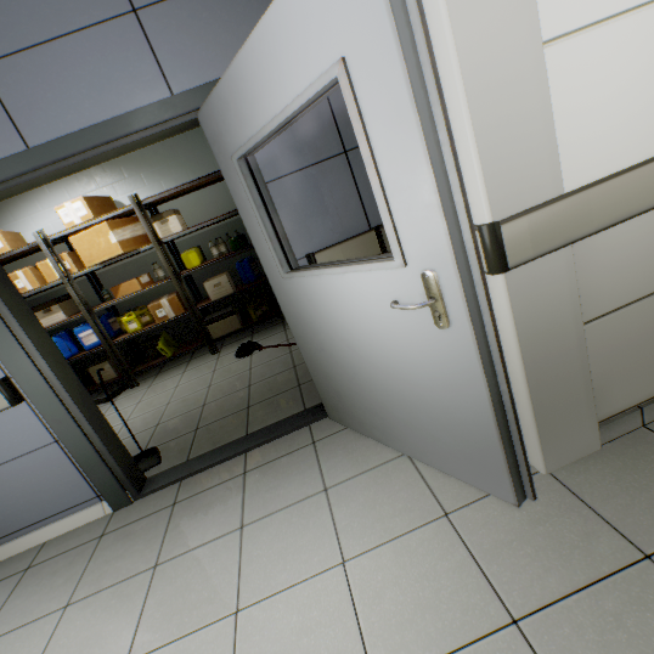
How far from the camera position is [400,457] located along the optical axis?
214 centimetres

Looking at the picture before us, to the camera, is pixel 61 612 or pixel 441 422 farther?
pixel 61 612

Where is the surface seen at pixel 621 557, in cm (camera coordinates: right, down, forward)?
(101, 79, 126)

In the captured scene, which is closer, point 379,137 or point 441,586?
point 379,137

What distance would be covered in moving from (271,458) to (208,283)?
334cm

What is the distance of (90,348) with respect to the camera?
17.8 feet

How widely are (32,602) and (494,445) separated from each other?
266 centimetres

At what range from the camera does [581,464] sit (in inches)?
65.3

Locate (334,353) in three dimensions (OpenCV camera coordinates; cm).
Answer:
(5, 16, 220)

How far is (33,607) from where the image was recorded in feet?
7.00

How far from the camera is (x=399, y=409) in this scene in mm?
1928

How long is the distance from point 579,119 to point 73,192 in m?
6.14

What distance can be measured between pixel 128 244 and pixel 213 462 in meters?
3.51

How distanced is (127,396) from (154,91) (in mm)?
4214

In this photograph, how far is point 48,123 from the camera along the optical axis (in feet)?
7.11

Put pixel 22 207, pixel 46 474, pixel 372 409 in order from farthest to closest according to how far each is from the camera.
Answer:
pixel 22 207 → pixel 46 474 → pixel 372 409

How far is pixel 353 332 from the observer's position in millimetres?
1937

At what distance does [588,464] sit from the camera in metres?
1.64

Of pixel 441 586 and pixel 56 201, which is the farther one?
pixel 56 201

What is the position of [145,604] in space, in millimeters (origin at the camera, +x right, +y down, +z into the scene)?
(-882, 1358, 1852)

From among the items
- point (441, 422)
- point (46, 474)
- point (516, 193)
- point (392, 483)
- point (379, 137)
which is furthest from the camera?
point (46, 474)

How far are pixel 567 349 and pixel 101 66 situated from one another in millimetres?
2657

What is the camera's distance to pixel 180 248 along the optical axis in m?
5.95
